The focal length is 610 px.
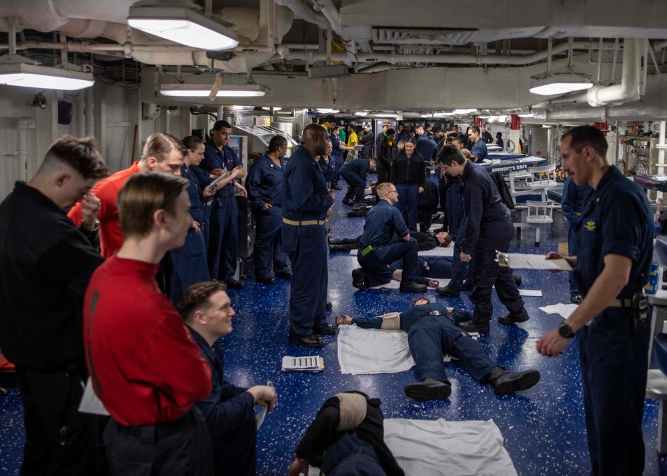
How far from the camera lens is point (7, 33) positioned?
258 inches

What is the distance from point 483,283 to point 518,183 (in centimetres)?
668

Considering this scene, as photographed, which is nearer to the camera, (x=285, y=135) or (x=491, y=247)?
(x=491, y=247)

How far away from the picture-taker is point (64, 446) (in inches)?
102

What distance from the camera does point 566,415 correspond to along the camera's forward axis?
4.22m

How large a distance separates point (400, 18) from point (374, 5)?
7.6 inches

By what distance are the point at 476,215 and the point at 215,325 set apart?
133 inches

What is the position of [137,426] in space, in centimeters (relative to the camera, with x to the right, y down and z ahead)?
(-64, 61, 196)

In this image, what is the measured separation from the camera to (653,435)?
13.0 ft

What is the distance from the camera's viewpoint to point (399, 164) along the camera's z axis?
1012 centimetres

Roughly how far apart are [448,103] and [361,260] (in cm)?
318

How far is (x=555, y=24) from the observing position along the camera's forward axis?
3.98 meters

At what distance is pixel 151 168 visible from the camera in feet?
13.2

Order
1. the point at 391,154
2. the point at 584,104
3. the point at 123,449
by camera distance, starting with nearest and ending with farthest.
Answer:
the point at 123,449, the point at 584,104, the point at 391,154

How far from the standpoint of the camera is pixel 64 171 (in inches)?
101

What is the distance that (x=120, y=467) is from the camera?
2027 mm

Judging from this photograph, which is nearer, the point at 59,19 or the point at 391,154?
the point at 59,19

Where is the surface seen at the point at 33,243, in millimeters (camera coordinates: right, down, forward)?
(-1217, 20, 2451)

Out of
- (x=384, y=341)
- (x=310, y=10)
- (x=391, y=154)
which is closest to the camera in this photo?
(x=310, y=10)

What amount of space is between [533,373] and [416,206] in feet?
19.6

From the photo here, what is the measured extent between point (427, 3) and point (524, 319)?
11.3ft

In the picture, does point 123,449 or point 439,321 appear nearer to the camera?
point 123,449

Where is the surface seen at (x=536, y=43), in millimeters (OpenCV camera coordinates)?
(3094, -2972, 9219)
